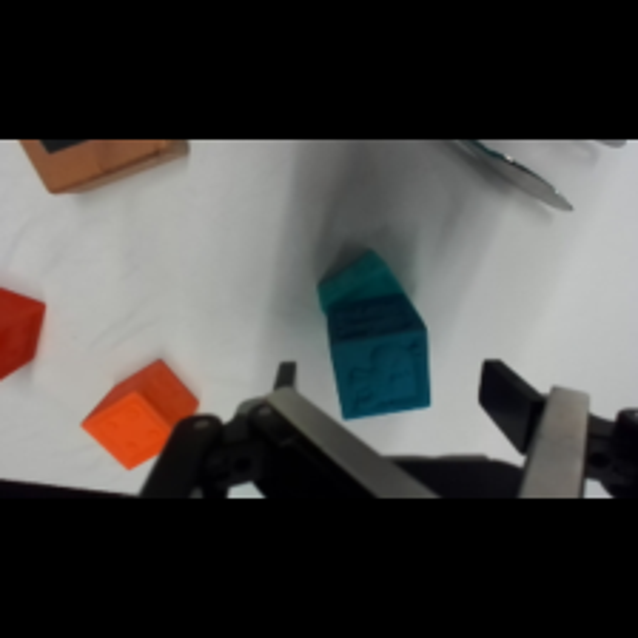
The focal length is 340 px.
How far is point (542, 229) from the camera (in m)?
0.278
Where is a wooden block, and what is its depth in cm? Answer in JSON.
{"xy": [103, 160], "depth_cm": 21.5}
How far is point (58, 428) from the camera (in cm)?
31.9
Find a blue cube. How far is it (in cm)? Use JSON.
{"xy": [374, 348], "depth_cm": 19.2}
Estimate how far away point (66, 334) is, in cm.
28.9
